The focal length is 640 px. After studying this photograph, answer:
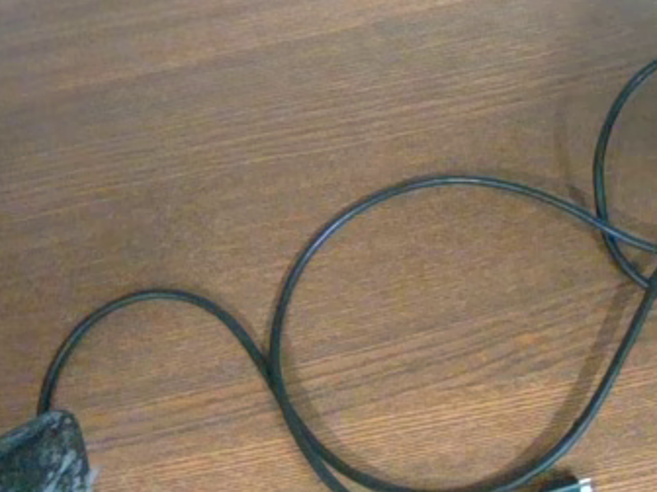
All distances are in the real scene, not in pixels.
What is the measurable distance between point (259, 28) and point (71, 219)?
0.19m

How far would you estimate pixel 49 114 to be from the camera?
493 millimetres

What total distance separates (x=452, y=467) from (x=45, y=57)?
433 millimetres

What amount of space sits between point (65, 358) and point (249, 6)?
28.9 centimetres

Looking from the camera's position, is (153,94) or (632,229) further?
(153,94)

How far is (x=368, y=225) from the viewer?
0.40 meters

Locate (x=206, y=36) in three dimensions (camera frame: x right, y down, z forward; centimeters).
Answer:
(-9.2, -16.1, 49.5)

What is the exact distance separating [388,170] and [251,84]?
0.13 meters

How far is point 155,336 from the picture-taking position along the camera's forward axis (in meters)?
0.39

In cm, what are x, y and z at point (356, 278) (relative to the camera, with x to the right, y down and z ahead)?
(1.8, 1.9, 38.1)

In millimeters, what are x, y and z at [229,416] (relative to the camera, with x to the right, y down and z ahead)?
(-53, 94, 362)

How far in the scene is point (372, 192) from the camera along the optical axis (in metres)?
0.41

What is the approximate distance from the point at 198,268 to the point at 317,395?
0.11 metres

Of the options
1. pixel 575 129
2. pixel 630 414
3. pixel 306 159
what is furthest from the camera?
pixel 306 159

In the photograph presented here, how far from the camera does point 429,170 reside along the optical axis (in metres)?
0.40

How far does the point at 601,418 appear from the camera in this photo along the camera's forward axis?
317 millimetres

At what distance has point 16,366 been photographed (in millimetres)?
406

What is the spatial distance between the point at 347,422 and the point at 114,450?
5.15 inches

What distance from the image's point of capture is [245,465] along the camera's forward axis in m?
0.35

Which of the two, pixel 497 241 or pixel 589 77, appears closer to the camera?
pixel 497 241

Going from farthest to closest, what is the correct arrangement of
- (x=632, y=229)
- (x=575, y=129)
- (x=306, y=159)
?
(x=306, y=159)
(x=575, y=129)
(x=632, y=229)

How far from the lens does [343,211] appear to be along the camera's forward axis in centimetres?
40.2

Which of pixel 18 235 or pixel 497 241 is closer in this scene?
pixel 497 241
